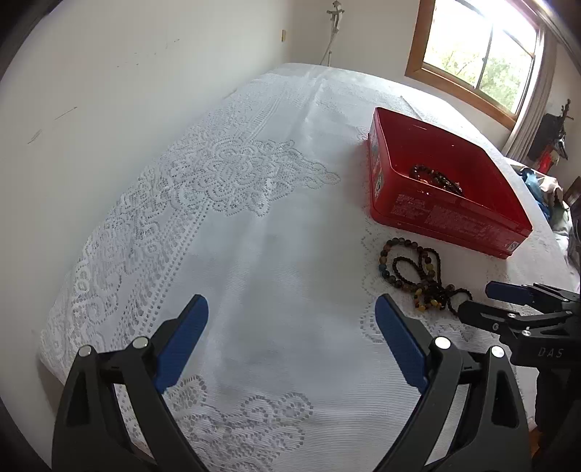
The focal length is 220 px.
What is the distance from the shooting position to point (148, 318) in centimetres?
16.1

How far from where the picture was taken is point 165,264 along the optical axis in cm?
19.5

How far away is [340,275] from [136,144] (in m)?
0.394

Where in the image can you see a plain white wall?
(127, 73)

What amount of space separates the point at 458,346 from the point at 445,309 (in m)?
0.041

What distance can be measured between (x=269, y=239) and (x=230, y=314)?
0.084 m

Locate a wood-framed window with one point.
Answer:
[483, 55]

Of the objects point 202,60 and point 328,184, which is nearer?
point 328,184

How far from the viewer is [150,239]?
21.4cm

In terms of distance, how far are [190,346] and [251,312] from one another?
0.092 meters

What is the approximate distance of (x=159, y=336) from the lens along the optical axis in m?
0.071

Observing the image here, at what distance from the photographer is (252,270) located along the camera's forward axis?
19.9 centimetres

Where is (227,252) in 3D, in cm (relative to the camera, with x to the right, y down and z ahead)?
(-6.2, 1.2, 21.0)

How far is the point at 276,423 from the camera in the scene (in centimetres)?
12.1

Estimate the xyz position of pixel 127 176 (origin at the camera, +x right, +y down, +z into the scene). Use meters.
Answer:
(-0.279, -0.107, 0.295)

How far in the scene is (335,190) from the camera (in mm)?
272

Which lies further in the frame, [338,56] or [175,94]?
[338,56]

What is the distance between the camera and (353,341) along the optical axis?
16.2cm

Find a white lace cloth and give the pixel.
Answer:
[254,225]

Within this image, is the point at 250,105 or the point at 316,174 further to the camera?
the point at 250,105
